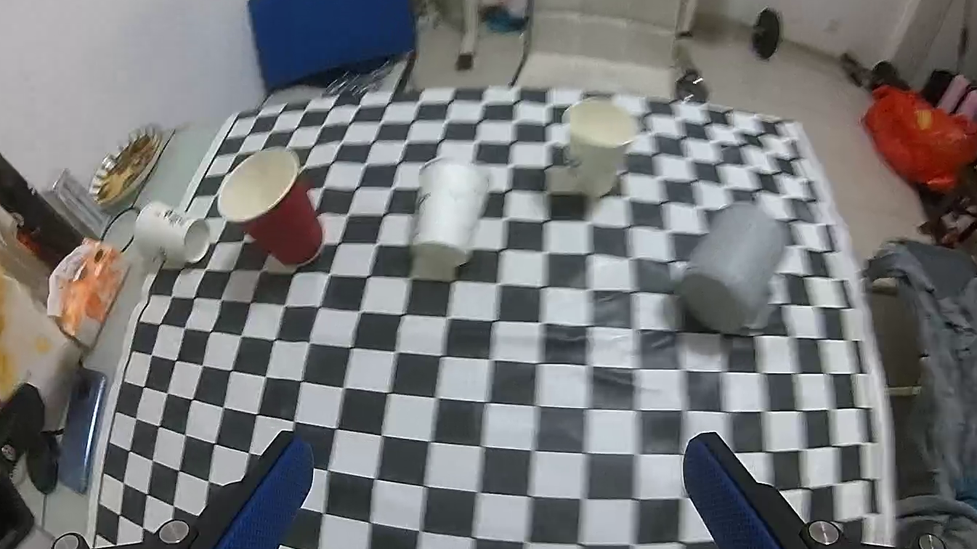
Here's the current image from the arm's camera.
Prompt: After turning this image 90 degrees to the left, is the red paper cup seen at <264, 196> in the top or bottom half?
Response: bottom

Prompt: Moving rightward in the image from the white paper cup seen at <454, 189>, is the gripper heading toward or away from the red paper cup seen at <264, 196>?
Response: away from

